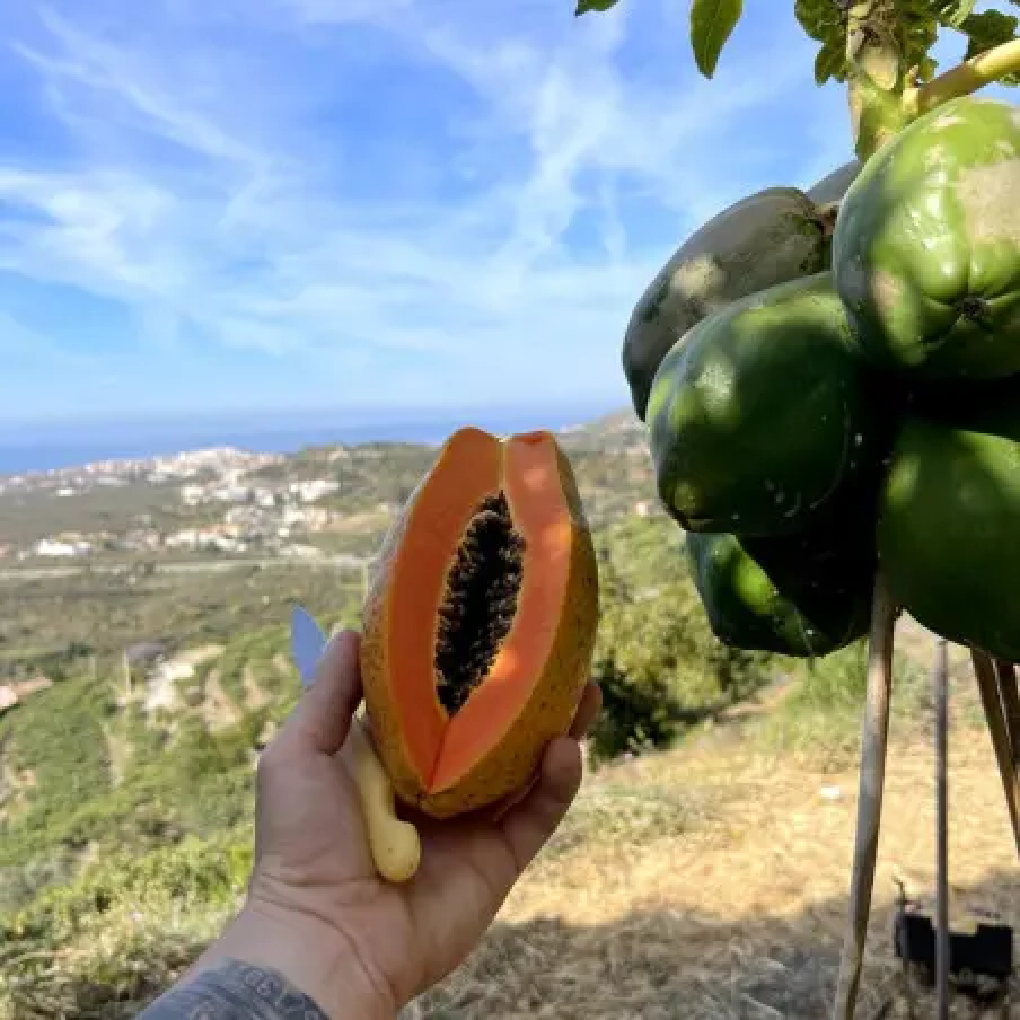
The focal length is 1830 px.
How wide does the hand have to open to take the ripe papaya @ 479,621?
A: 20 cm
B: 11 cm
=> B
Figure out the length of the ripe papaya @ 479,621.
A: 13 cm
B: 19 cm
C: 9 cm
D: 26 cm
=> B
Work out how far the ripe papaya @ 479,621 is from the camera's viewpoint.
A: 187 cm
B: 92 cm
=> B
